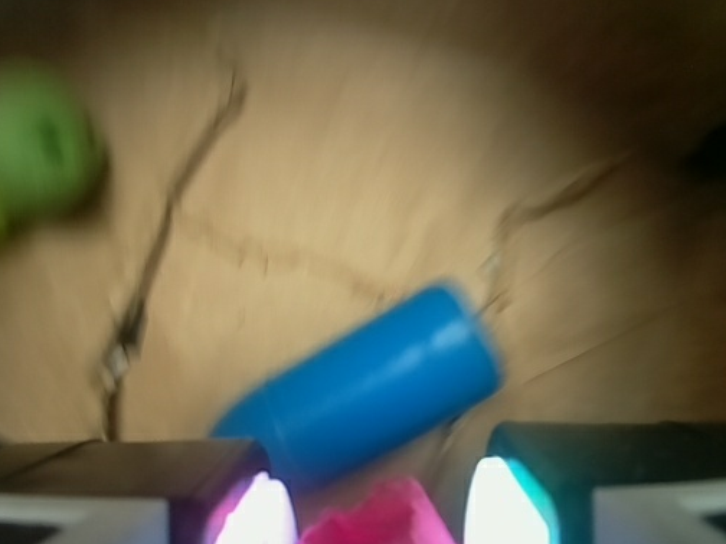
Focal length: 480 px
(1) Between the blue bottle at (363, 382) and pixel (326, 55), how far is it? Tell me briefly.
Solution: Estimated: 10.4 centimetres.
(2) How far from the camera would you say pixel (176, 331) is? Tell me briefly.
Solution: Somewhere near 14.4 centimetres.
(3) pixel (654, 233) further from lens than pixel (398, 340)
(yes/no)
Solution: Yes.
